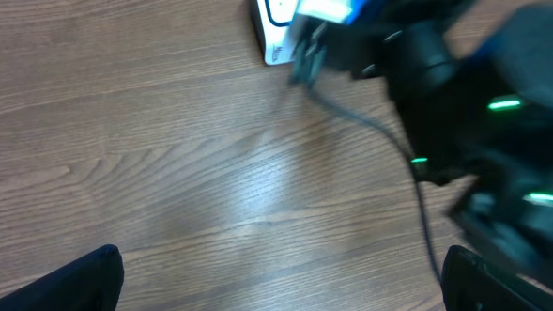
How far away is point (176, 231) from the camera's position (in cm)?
39.2

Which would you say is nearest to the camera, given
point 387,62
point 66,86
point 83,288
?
point 83,288

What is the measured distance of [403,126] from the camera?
0.228 meters

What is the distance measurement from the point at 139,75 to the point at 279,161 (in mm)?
230

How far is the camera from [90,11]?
1.424 feet

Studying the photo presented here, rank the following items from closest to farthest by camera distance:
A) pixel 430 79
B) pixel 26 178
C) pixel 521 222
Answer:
pixel 521 222, pixel 430 79, pixel 26 178

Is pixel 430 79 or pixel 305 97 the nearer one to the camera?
pixel 430 79

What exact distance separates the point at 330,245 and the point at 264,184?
0.402 feet

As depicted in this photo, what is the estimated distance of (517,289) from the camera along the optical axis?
6.5 cm

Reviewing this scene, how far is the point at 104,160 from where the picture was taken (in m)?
0.397

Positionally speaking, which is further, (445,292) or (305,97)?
(305,97)

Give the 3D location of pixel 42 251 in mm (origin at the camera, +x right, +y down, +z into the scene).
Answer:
(-283, 116, 366)

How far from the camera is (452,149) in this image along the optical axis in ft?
0.641

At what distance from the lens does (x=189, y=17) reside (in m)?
0.453

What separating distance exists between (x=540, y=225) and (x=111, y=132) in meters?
0.443

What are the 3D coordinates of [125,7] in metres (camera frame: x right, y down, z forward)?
(-0.221, -0.215, 0.442)

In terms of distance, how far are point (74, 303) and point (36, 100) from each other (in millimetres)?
435

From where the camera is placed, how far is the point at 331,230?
1.380 ft

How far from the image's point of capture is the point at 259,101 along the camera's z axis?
1.452 ft

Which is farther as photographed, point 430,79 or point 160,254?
point 160,254

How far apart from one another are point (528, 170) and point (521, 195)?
0.051 ft

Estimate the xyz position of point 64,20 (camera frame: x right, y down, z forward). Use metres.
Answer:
(-0.299, -0.191, 0.426)

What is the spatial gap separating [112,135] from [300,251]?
29.5 centimetres
